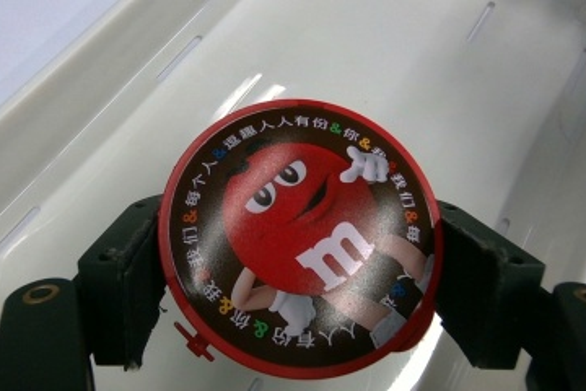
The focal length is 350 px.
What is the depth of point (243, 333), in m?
0.07
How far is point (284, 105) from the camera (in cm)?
8.1
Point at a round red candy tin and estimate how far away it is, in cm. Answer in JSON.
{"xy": [300, 232], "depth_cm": 7.3}
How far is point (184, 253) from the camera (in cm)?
7.0
